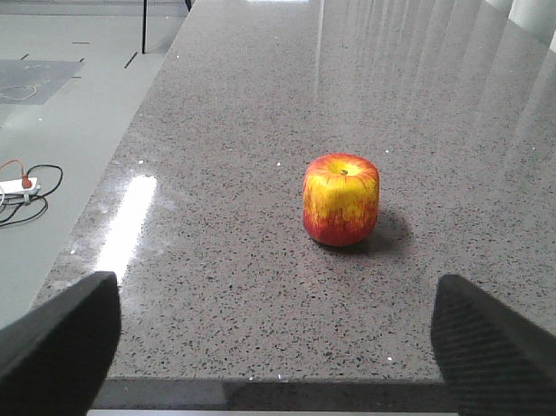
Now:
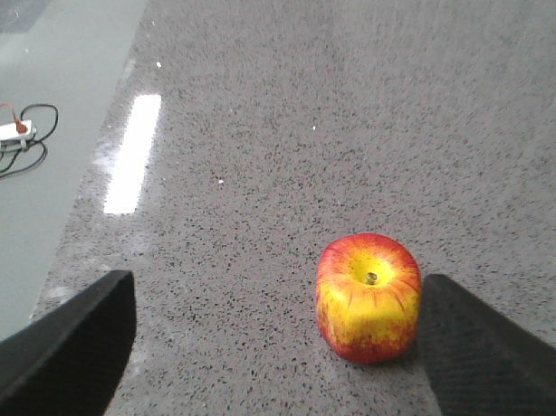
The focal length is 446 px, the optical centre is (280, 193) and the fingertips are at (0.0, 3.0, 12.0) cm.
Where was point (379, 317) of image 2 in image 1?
[348, 191]
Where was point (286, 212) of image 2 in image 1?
[281, 169]
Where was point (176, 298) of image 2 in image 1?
[193, 213]
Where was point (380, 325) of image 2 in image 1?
[349, 198]
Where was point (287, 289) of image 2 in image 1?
[280, 211]
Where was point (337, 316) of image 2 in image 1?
[318, 192]
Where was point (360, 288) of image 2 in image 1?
[335, 175]
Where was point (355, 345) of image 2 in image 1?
[331, 220]
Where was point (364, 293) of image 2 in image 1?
[338, 176]
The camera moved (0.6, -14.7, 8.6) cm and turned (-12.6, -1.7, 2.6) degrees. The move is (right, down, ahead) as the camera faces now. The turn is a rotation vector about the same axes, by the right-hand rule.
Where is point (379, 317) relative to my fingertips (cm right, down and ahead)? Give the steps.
In image 1: (348, 191)
Lens distortion: small
Without the rotation = (348, 191) rotated by (12.6, 1.7, -2.6) degrees = (361, 87)
Shift in y = 87 - 317 = -230 px
Pixels from centre = 87 - 193 = -106 px
Depth = (focal length * move down - pixels from centre * move ahead) / shift = (446 * (-14.7) - (-106) * 8.6) / (-230) = (-6556.2 - (-911.6)) / (-230) = -5644.6 / (-230) = 24.5 cm
Right of the camera = (x - centre x) * depth / focal length = (379 - 280) * 24.5 / 446 = 5.4 cm
Down from the camera = (y - centre y) * depth / focal length = (317 - 193) * 24.5 / 446 = 6.8 cm
Offset = (right, down, depth) - fingertips = (5.4, 6.8, 24.5) - (0.0, 3.0, 12.0) = (5.4, 3.8, 12.5) cm
If I closed now, would that point be between the fingertips? no
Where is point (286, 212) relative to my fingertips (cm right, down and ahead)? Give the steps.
In image 1: (281, 169)
Lens distortion: small
Without the rotation = (281, 169) rotated by (12.6, 1.7, -2.6) degrees = (291, 67)
Shift in y = 67 - 212 = -145 px
Pixels from centre = 67 - 193 = -126 px
Depth = (focal length * move down - pixels from centre * move ahead) / shift = (446 * (-14.7) - (-126) * 8.6) / (-145) = (-6556.2 - (-1083.6)) / (-145) = -5472.6 / (-145) = 37.7 cm
Right of the camera = (x - centre x) * depth / focal length = (286 - 280) * 37.7 / 446 = 0.5 cm
Down from the camera = (y - centre y) * depth / focal length = (212 - 193) * 37.7 / 446 = 1.6 cm
Offset = (right, down, depth) - fingertips = (0.5, 1.6, 37.7) - (0.0, 3.0, 12.0) = (0.5, -1.4, 25.7) cm
If I closed now, would that point be between the fingertips? no
